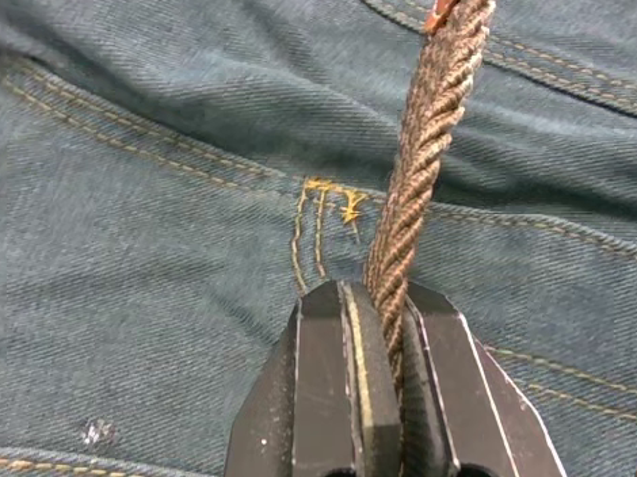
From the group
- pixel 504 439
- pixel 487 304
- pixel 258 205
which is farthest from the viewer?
pixel 258 205

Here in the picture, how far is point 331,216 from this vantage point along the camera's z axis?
13.9cm

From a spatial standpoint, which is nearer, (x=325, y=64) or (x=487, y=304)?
(x=487, y=304)

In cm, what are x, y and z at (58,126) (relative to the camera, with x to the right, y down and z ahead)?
(-7.7, -3.3, 16.2)

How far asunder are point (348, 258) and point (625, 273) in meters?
0.07

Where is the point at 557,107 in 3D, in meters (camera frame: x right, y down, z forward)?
(0.068, -0.038, 0.149)

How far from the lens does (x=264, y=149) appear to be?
14.9cm

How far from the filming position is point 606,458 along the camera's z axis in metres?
0.10

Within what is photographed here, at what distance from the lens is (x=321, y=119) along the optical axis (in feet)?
0.47

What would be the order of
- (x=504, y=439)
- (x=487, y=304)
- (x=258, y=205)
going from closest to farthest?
(x=504, y=439) → (x=487, y=304) → (x=258, y=205)

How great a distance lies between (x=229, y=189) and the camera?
5.89 inches

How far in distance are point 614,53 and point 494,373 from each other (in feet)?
0.44

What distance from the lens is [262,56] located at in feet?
0.52

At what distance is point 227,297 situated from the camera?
0.14 metres

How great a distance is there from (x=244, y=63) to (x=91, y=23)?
0.140 feet

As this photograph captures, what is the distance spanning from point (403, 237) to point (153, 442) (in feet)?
0.27

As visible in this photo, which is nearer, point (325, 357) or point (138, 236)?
point (325, 357)

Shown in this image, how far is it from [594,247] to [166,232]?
11.0 centimetres

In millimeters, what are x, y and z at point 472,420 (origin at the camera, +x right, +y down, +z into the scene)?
(18, 21, 60)

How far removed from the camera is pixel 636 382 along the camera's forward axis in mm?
108

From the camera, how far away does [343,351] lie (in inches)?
2.71

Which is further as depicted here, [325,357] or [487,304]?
[487,304]

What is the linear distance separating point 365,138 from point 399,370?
8.2 centimetres
